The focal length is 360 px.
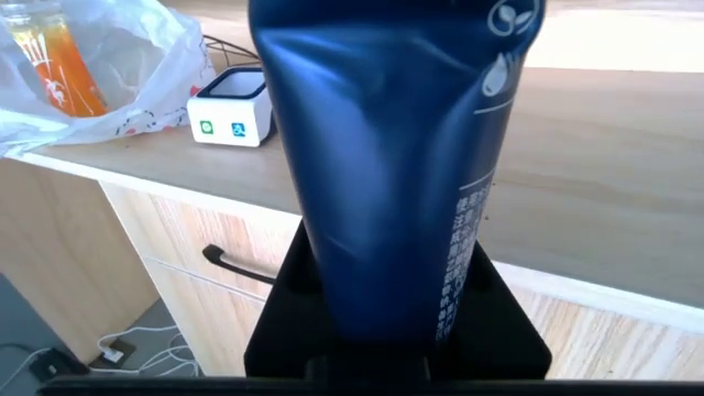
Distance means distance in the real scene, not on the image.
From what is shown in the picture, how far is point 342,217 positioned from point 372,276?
0.012 metres

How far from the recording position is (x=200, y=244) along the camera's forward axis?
43.0 centimetres

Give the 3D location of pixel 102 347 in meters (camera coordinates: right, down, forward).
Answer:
(-0.917, 0.554, 1.321)

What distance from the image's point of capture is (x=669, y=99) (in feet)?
1.514

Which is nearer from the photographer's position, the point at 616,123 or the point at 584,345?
the point at 584,345

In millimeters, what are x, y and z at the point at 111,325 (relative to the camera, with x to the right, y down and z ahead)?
(-890, 475, 1330)

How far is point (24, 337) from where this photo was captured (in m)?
1.307

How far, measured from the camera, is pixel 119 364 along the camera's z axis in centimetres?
130.0

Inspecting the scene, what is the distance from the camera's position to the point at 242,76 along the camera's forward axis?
0.480 metres

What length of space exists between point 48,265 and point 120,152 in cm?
94.3

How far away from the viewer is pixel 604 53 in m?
0.560

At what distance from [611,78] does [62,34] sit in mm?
782

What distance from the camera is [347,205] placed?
0.055 metres

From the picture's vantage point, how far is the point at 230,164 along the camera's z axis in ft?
1.368

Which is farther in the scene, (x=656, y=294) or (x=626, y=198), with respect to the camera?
(x=626, y=198)

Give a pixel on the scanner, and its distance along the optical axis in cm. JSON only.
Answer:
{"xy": [230, 107], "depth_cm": 42.1}

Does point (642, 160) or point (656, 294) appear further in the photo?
point (642, 160)

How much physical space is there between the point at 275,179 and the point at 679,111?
0.488 meters
